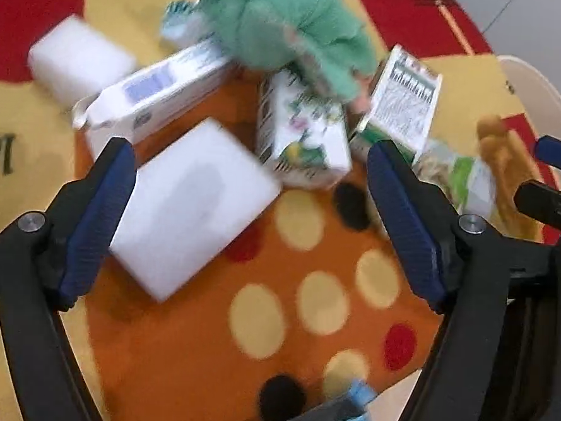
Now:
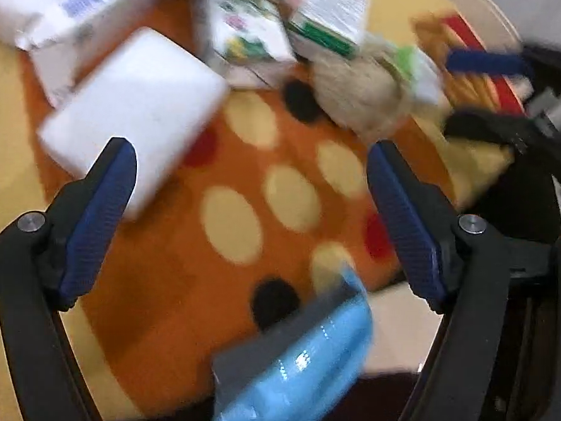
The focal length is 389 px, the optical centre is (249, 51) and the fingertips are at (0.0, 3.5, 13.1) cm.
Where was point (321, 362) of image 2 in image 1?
out of view
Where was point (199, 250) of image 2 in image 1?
[220, 340]
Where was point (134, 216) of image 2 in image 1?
[163, 298]
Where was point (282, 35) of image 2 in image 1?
[344, 142]
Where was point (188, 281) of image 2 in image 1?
[203, 367]
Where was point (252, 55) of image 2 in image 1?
[310, 161]
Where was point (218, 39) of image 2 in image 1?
[278, 140]
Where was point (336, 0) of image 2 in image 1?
[404, 103]
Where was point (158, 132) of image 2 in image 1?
[202, 225]
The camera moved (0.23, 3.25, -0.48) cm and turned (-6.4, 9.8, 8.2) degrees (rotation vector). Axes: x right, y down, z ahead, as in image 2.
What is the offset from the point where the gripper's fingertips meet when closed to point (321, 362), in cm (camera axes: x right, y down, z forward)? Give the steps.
In image 1: out of view, so can't triangulate
Estimated depth ≈ 13.0 cm
Right of the camera ≈ 3.2 cm
Down from the camera ≈ 13.9 cm
Offset = (right, down, depth) − fingertips = (3.2, 13.9, 13.0) − (0.0, 3.5, 13.1) = (3.2, 10.4, -0.1) cm
If I closed now, would that point be between the fingertips? no
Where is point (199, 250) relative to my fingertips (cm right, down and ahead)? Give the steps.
In image 1: (220, 340)
Lens distortion: too large to triangulate
Estimated depth ≈ 17.3 cm
Right of the camera ≈ -2.5 cm
Down from the camera ≈ 9.9 cm
Offset = (right, down, depth) − fingertips = (-2.5, 9.9, 17.3) − (0.0, 3.5, 13.1) = (-2.5, 6.4, 4.2) cm
If I closed now, would that point be between the fingertips? no
